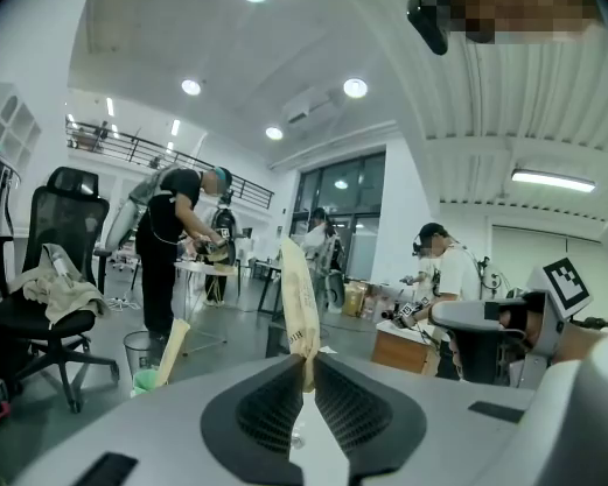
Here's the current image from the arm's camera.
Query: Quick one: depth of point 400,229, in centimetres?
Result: 370.8 cm.
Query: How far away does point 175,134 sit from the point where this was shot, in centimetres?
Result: 493.0 cm.
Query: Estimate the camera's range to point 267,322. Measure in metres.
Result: 2.228 m.
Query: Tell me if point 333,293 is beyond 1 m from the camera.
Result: Yes.
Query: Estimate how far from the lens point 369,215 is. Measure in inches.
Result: 183.8 in.
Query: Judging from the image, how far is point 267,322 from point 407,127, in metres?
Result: 2.879 m.
